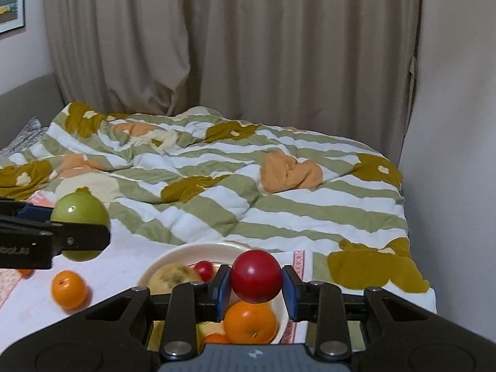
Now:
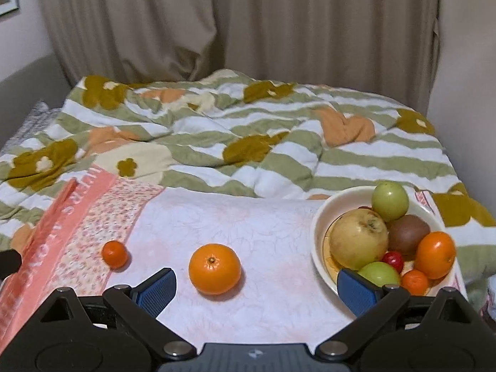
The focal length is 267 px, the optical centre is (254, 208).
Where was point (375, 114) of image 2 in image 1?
[328, 159]
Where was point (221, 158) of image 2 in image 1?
[158, 196]
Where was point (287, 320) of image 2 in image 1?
hidden
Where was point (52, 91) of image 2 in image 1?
[47, 110]
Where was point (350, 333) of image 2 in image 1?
on the gripper
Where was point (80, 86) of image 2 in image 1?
[64, 111]
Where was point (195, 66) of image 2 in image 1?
[171, 102]
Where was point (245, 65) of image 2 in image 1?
[220, 103]
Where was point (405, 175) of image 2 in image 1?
[340, 226]
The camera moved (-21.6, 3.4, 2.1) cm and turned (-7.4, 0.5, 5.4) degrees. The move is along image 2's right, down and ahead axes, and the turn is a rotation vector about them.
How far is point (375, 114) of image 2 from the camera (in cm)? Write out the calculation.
Same point in image 1: (328, 159)
Lens distortion: too large to triangulate
Depth ~ 90.0 cm
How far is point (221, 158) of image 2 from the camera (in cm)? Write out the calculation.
Same point in image 1: (158, 196)
Lens distortion: too large to triangulate
Depth ~ 76.4 cm
